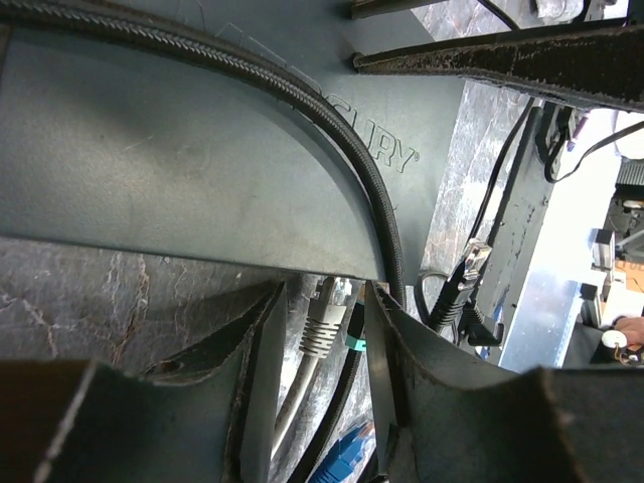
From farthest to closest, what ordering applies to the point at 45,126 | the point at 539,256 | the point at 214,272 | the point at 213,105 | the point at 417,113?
the point at 539,256, the point at 417,113, the point at 214,272, the point at 213,105, the point at 45,126

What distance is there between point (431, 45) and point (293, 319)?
0.365ft

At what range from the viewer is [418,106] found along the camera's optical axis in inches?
6.18

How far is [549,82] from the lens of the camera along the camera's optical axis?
84 mm

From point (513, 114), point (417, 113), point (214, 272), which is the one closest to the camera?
point (214, 272)

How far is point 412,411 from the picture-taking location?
6.2 cm

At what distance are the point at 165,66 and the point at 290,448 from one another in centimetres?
16.3

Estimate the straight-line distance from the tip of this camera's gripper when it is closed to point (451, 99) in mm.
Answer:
104

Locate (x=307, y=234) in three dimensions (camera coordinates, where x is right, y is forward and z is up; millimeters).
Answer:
(-6, 124, 2)

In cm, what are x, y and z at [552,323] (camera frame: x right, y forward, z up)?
(33.6, 58.4, -12.0)

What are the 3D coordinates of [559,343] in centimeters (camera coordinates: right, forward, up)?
(39.3, 66.2, -17.0)

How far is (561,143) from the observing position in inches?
15.03

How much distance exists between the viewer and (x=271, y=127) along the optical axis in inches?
4.15

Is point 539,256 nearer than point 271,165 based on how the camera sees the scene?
No

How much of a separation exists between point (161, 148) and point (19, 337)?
5.8 centimetres

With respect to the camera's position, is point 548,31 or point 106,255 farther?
point 106,255

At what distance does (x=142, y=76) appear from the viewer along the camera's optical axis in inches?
3.09

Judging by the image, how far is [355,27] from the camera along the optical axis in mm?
122

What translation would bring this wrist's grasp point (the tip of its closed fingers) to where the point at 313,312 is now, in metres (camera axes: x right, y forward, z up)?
(-0.004, 0.005, -0.008)

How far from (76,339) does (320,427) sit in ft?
0.365

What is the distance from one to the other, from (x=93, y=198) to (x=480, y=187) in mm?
265

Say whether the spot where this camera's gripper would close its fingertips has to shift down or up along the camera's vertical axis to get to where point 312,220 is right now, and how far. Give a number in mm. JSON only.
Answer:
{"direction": "up", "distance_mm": 26}

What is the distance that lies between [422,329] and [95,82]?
3.47 inches

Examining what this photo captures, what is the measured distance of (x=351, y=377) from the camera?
18.1 centimetres

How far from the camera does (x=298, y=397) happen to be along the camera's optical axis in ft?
0.494

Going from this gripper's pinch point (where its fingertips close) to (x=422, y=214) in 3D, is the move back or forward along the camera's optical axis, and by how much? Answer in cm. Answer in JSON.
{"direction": "forward", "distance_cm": 2.7}
